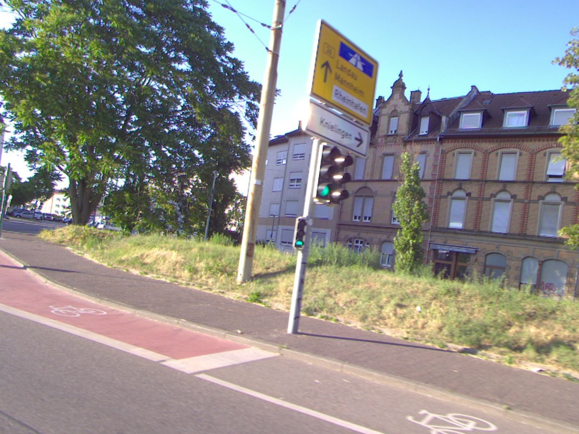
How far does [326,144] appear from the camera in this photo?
730 cm

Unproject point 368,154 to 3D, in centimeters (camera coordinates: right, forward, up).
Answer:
(143, 831, 108)

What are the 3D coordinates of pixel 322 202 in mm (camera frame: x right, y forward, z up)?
(523, 7293, 227)

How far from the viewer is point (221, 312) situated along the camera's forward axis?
872cm

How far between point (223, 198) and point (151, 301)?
826 inches

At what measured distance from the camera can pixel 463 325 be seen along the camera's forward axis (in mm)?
7976

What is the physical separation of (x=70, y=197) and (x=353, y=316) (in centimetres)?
2677

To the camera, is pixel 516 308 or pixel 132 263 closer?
pixel 516 308

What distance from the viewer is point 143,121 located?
26.9m

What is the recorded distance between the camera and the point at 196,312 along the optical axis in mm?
8385

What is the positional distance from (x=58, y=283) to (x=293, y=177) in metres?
37.3

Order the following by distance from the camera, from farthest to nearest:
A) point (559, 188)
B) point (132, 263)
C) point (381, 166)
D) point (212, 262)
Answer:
point (381, 166)
point (559, 188)
point (132, 263)
point (212, 262)

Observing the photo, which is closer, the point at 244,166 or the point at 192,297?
the point at 192,297

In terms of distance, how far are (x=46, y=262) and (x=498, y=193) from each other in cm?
2777

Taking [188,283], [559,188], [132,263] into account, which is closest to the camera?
[188,283]

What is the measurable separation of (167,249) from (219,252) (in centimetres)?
227

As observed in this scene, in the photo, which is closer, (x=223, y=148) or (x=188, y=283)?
(x=188, y=283)

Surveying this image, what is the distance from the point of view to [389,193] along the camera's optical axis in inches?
1456

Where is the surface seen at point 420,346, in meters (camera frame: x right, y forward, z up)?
(2.19, 7.47, -2.09)

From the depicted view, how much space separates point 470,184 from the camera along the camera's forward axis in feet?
106

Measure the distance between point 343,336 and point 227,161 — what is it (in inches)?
947

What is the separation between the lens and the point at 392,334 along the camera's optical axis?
8.22 meters

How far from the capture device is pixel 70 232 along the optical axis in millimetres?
26578
